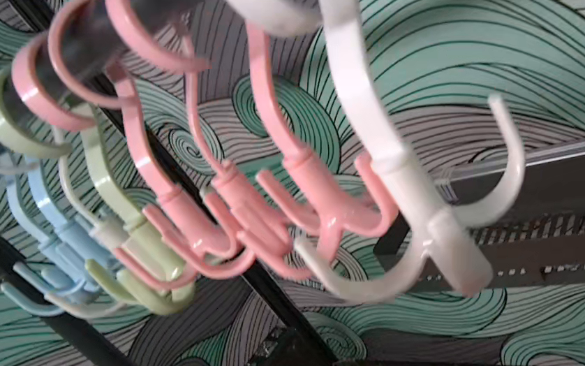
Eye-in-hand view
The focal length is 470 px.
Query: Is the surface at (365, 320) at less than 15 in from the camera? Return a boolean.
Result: False
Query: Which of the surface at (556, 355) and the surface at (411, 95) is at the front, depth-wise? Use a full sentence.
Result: Depth-wise, of the surface at (556, 355) and the surface at (411, 95), the nearer is the surface at (411, 95).
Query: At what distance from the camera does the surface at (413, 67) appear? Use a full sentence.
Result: From the viewpoint of this photo, the surface at (413, 67) is 22.4 in away.
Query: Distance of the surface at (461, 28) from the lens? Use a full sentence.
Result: The surface at (461, 28) appears at a camera distance of 19.9 in.
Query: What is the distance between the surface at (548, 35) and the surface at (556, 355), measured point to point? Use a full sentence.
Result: From the surface at (548, 35) to the surface at (556, 355) it is 20.2 in.
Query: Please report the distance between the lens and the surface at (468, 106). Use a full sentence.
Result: Looking through the camera, the surface at (468, 106) is about 21.6 in away.
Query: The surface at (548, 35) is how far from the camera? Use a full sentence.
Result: The z-distance from the camera to the surface at (548, 35) is 17.6 in.
